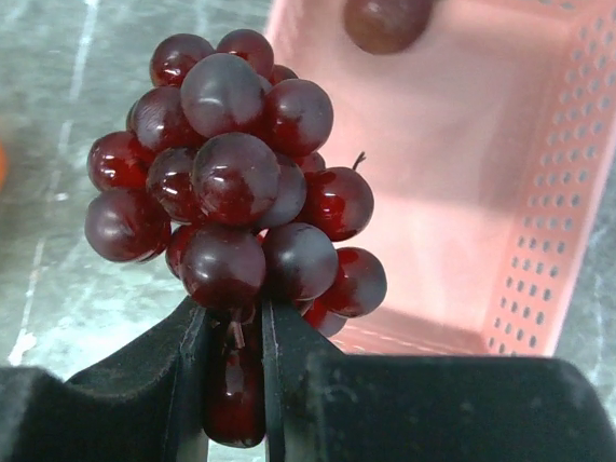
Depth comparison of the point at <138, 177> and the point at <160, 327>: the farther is the point at <138, 177>.
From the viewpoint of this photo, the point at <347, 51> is 35.9 cm away.
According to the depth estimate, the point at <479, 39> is 36.0 cm from the camera.
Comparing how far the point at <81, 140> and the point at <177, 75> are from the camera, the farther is the point at <81, 140>.
